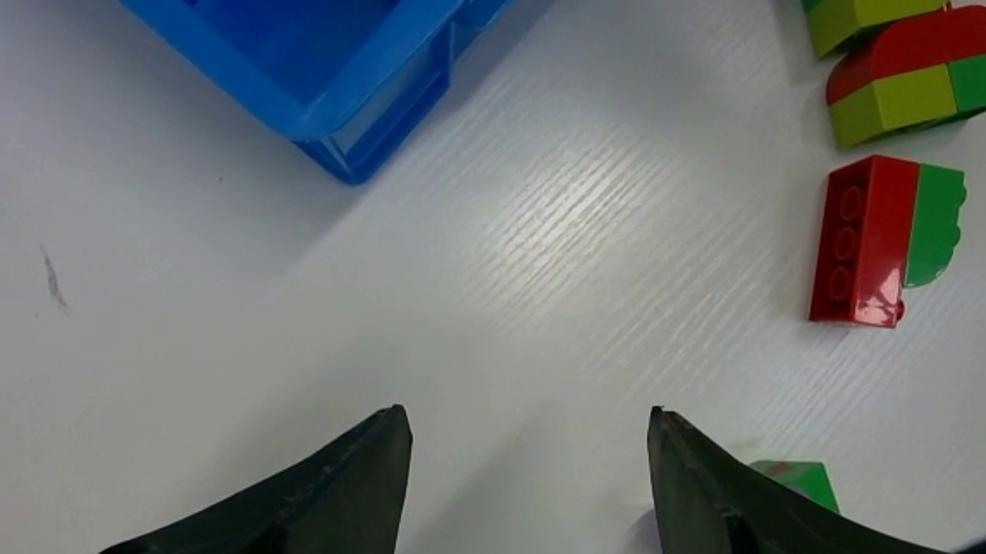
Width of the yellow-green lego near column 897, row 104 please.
I'd say 0.8 in.
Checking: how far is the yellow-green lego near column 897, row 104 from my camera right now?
Roughly 9.9 in.
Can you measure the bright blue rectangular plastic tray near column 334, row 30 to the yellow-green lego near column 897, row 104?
approx 8.4 in
